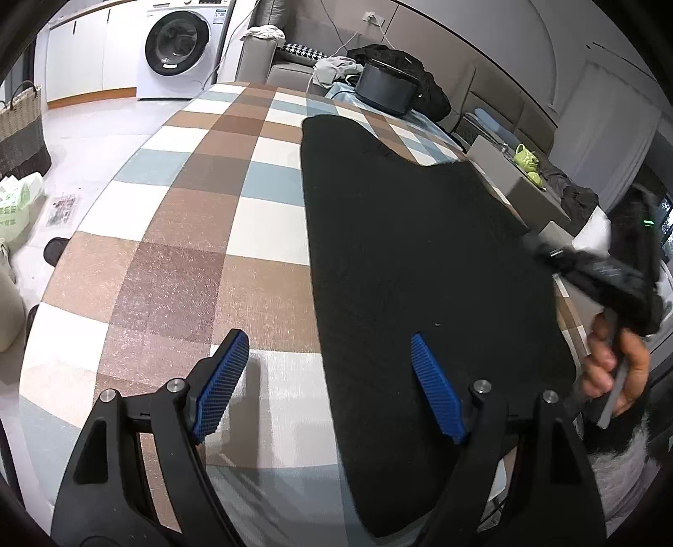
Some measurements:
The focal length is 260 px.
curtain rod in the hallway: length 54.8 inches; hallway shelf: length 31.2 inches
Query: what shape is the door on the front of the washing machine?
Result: round
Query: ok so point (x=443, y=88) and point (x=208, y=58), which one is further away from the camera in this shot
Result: point (x=443, y=88)
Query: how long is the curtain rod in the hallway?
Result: 54.8 inches
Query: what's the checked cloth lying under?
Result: the checked cloth is under the large piece of black fabric.
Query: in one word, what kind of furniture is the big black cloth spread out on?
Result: table
